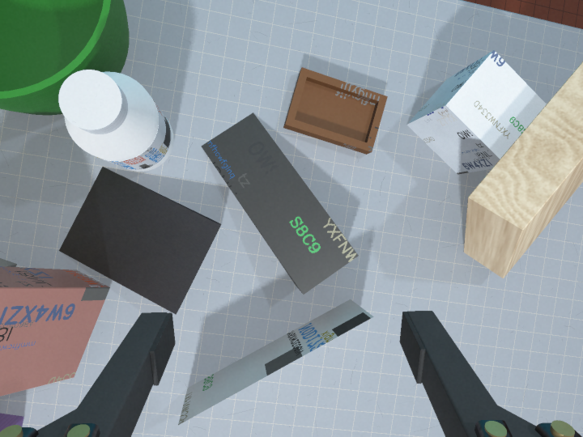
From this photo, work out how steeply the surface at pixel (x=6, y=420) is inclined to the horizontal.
Approx. 90 deg
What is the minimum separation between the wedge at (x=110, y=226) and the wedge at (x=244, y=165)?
Approx. 2.1 cm
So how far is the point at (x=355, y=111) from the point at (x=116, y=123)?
Approx. 19.2 cm
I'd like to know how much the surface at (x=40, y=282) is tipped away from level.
Approx. 90 deg
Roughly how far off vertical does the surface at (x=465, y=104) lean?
Approx. 90 deg
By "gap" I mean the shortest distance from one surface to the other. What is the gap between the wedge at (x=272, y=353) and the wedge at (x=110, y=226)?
Approx. 6.0 cm
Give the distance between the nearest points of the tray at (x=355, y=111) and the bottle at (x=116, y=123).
Approx. 8.6 cm
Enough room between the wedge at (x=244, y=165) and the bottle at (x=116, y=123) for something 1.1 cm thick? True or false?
True
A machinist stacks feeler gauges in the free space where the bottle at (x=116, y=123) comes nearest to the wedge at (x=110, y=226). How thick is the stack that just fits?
Approx. 0.6 cm
